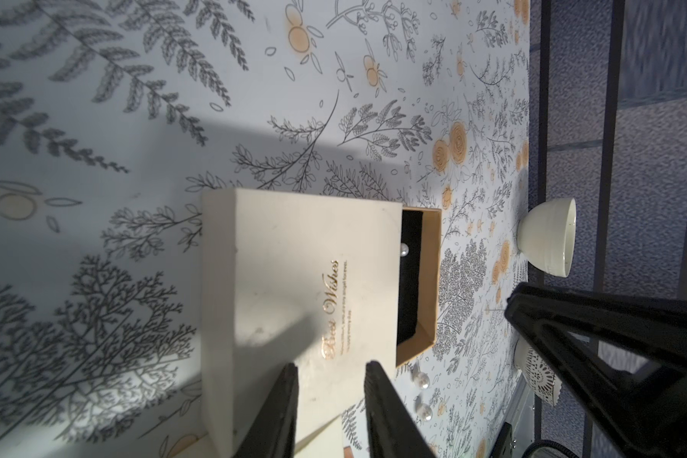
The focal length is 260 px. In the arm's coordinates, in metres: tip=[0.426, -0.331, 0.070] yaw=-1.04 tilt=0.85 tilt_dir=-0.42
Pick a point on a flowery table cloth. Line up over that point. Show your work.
Flowery table cloth: at (127, 105)
Spot straight below the gripper: (311, 363)
Gap right in the image ≈ -0.054 m
Gap up in the image ≈ 0.090 m
Image right, in the arm's axes = (cos(yaw), sin(yaw)) = (cos(-1.04), sin(-1.04)) = (0.506, -0.862)
Image up, in the arm's axes = (-sin(yaw), cos(yaw)) = (0.862, 0.506)
Move = gap right × image right + gap up × image up = -0.054 × (0.506, -0.862) + 0.090 × (0.862, 0.506) = (0.050, 0.092) m
New position = tip + move = (0.426, -0.331) + (0.050, 0.092) = (0.476, -0.239) m
Distance to move = √(0.050² + 0.092²) = 0.105 m
Lined up already (within 0.02 m)? 0.105 ≥ 0.02, so no
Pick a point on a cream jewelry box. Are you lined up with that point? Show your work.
Cream jewelry box: at (302, 260)
Spot straight below the gripper: (311, 363)
Gap right in the image ≈ -0.006 m
Gap up in the image ≈ 0.039 m
Image right, in the arm's axes = (cos(yaw), sin(yaw)) = (cos(-1.04), sin(-1.04)) = (0.506, -0.862)
Image up, in the arm's axes = (-sin(yaw), cos(yaw)) = (0.862, 0.506)
Move = gap right × image right + gap up × image up = -0.006 × (0.506, -0.862) + 0.039 × (0.862, 0.506) = (0.031, 0.025) m
New position = tip + move = (0.426, -0.331) + (0.031, 0.025) = (0.457, -0.306) m
Distance to move = √(0.031² + 0.025²) = 0.040 m
Lined up (within 0.02 m)? 0.040 ≥ 0.02, so no
